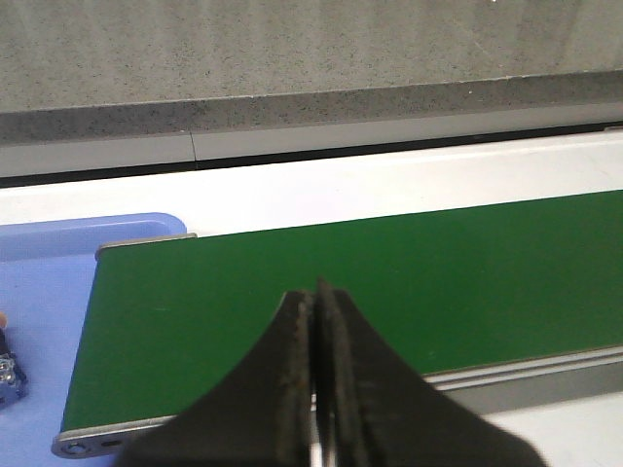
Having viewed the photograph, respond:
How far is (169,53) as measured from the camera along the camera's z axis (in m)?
0.593

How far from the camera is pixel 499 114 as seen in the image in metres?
0.607

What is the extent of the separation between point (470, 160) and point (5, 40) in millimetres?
610

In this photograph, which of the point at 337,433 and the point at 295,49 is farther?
the point at 295,49

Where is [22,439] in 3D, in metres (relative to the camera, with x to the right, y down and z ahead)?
(-0.207, 0.162, 0.342)

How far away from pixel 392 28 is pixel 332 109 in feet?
0.637

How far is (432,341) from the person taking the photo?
32.5 cm

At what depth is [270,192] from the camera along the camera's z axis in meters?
0.545

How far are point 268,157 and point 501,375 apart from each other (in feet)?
1.219

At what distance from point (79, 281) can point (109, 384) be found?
0.174 meters

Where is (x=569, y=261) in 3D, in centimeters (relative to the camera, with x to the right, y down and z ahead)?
(19.9, 3.8, 37.3)

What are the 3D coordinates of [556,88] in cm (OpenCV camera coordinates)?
(29.2, -14.8, 57.6)

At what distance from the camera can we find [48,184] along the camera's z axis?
55.6cm

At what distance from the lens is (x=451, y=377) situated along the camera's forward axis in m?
0.310

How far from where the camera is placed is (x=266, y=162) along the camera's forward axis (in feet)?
1.949

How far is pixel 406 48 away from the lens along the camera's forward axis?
24.06 inches

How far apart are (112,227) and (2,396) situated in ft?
0.551

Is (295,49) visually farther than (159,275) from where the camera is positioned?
Yes

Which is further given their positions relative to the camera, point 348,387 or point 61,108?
point 61,108

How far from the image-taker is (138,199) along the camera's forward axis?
53.5 centimetres

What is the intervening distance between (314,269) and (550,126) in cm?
43.9

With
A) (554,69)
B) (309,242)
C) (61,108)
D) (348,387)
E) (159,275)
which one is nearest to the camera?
(348,387)

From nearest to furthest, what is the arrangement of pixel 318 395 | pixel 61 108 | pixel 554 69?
pixel 318 395 < pixel 61 108 < pixel 554 69
